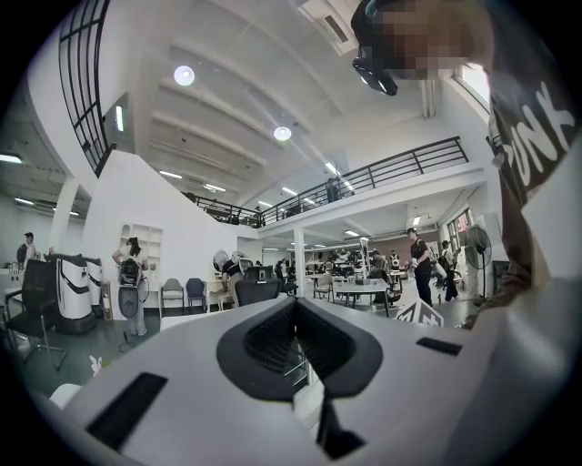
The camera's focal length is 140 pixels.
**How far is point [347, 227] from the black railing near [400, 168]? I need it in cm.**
~277.7cm

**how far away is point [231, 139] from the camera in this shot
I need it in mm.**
Close to 4343mm.

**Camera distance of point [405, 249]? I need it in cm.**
Around 481.3cm.

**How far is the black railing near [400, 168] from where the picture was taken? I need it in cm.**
Estimated at 277.6cm.

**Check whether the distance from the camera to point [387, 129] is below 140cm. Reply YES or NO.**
NO

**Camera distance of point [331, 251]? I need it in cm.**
394.6cm or so.

